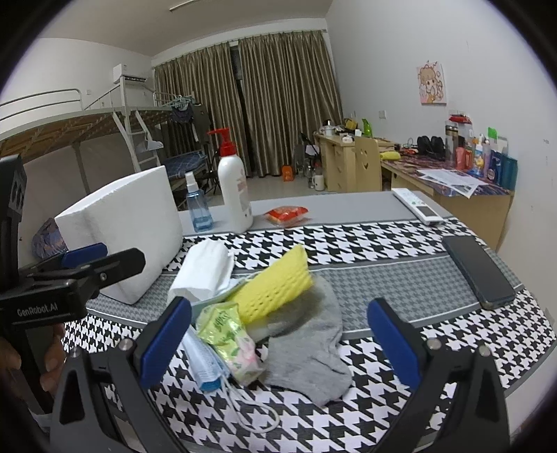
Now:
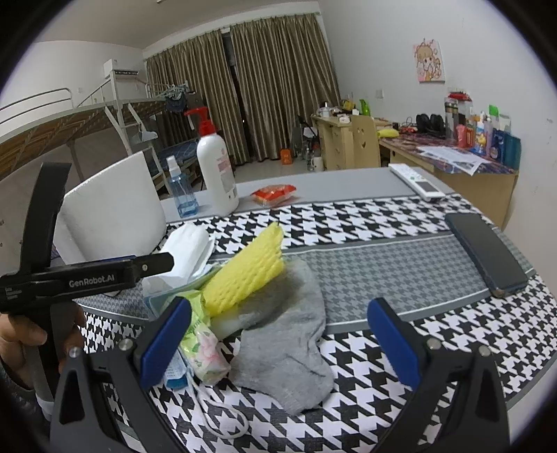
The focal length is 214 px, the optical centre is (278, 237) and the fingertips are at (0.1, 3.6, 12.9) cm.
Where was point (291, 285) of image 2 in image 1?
[313, 298]
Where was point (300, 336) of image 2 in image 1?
[322, 341]
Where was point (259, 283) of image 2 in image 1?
[291, 296]
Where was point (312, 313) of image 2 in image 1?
[332, 322]
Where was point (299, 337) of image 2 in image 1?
[321, 342]
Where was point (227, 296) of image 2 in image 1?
[259, 307]
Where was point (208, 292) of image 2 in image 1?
[239, 303]
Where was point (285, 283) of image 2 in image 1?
[309, 297]
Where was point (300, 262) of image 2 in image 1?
[321, 279]
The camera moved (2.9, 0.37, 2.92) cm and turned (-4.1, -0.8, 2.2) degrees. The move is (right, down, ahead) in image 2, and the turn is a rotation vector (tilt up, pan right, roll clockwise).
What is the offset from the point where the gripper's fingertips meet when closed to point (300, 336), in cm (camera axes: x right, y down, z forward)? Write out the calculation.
Match in image 1: (322, 341)
Lens distortion: too large to triangulate
Depth ≈ 15.6 cm
Right of the camera ≈ 1.7 cm
Down from the camera ≈ 7.8 cm
Offset = (right, down, depth) − fingertips = (1.7, 7.8, 15.6) − (0.1, 3.6, 12.9) = (1.6, 4.2, 2.7) cm
If I closed now, would that point be between the fingertips? no
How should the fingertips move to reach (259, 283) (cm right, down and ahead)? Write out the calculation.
Match in image 1: (291, 296)
Lens distortion: small
Corrected for the turn = (291, 296) rotated by (4.1, 0.8, -2.2) degrees = (296, 279)
Disparity in x = 296 − 259 = 37 px
Pixels from centre = 296 − 278 = 18 px
Depth = (focal length × move right − pixels from centre × move ahead) ÷ disparity = (214 × 2.9 − 18 × 2.92) ÷ 37 = (620.6 − 52.56) ÷ 37 = 568.04 ÷ 37 = 15.4 cm
Right of the camera = (x − centre x) × depth ÷ focal length = (259 − 278) × 15.4 ÷ 214 = -1.4 cm
Down from the camera = (y − centre y) × depth ÷ focal length = (283 − 237) × 15.4 ÷ 214 = 3.3 cm
Offset = (right, down, depth) − fingertips = (-1.4, 3.3, 15.4) − (0.1, 3.6, 12.9) = (-1.5, -0.3, 2.5) cm
If I closed now, would that point be between the fingertips? no
